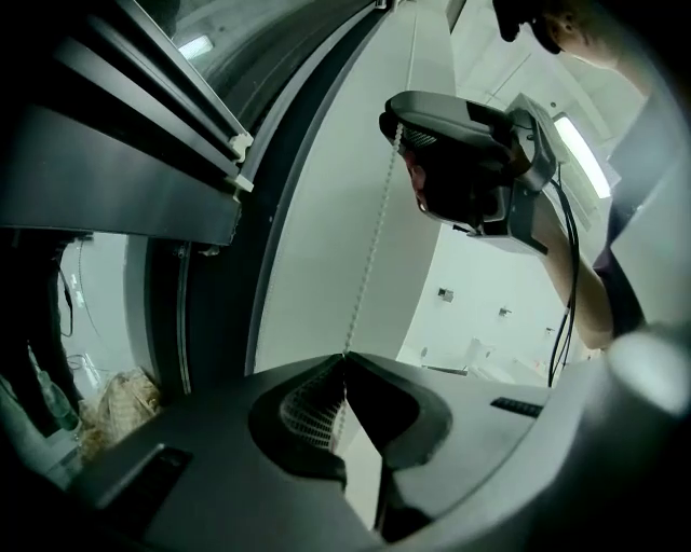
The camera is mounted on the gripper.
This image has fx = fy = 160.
[INFO] farther object (point x=299, y=199 | point x=381, y=125): point x=299, y=199
[INFO] point x=363, y=184 z distance from camera (inches): 9
[INFO] point x=477, y=279 camera range (inches): 74
[INFO] point x=458, y=298 distance from viewpoint (inches): 75
